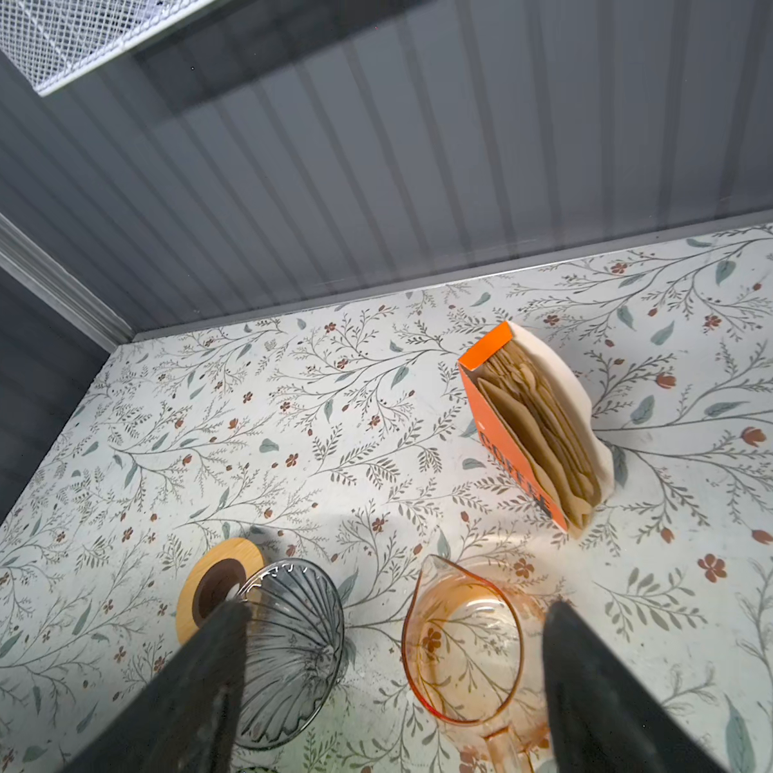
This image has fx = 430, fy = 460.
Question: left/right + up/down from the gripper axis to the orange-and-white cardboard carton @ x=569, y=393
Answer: 0.137 metres right, 0.072 metres down

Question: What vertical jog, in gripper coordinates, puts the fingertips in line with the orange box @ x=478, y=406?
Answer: 0.091 metres down

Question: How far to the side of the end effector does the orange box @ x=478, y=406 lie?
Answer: 0.071 metres right

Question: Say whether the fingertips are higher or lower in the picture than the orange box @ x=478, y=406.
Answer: lower

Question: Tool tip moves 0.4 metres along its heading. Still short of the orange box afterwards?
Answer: no

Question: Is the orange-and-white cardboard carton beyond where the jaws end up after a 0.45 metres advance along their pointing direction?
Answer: no

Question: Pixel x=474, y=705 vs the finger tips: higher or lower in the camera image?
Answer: lower

